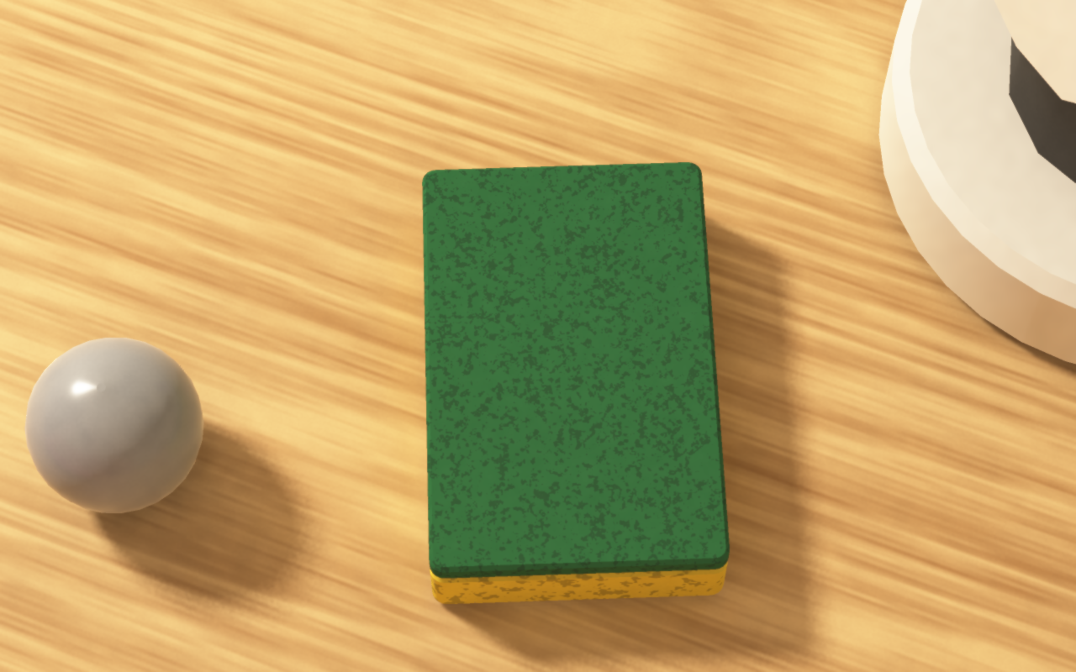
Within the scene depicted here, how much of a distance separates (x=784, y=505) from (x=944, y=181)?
0.090 m

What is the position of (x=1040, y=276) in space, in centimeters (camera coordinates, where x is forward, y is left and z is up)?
(62.0, -12.3, 1.5)

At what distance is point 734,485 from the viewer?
63.2 cm

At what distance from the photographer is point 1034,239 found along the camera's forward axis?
623 millimetres

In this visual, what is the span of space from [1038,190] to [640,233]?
0.100 metres

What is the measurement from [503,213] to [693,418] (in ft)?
0.240

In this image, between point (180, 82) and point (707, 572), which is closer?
point (707, 572)

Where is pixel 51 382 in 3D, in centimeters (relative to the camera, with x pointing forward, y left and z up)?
(60.2, 11.6, -1.1)

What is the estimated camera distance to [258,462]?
2.083ft

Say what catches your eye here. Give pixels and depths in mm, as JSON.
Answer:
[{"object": "ball", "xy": [113, 425], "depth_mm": 595}]

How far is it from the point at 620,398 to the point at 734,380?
4.2 cm

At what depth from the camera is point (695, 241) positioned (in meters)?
0.635

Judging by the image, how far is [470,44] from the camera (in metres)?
0.690

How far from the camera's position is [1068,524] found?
62.7cm

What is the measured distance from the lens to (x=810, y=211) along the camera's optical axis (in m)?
0.667

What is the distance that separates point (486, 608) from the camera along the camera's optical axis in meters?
0.618

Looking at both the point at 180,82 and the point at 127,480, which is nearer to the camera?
the point at 127,480

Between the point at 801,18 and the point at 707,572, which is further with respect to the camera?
the point at 801,18
